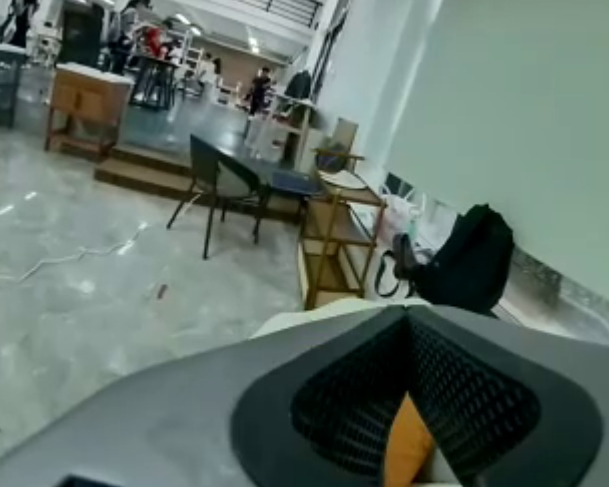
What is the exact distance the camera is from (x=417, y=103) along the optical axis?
5.500ft

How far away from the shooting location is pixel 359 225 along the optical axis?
5.661ft

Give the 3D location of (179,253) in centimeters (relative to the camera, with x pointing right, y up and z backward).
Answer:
(-71.8, -7.3, -181.8)

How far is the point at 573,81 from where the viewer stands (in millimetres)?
676

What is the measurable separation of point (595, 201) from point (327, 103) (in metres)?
2.97

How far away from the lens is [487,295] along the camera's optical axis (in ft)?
3.20

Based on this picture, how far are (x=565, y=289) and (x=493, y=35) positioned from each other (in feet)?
4.35

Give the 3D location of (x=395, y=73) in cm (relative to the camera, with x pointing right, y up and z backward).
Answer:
(56.9, 113.3, -174.8)

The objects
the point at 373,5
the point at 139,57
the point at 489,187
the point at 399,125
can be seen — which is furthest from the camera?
the point at 139,57

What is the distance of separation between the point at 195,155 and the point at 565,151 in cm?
186.5

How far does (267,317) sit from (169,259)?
2.128ft

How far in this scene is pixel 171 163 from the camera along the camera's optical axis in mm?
2599

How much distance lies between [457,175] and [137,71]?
4.33 metres

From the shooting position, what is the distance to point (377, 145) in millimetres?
1956

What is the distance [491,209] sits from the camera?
1079mm

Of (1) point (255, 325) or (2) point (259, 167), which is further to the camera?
(2) point (259, 167)

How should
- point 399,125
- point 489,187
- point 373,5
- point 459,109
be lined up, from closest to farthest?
point 489,187, point 459,109, point 399,125, point 373,5

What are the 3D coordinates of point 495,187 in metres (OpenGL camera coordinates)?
(0.771, 0.203, -1.059)

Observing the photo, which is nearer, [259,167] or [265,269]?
[265,269]

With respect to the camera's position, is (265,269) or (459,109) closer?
(459,109)

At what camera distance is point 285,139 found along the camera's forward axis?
3251 millimetres

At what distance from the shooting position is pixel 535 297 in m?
1.24

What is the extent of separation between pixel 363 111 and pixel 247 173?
3.272ft
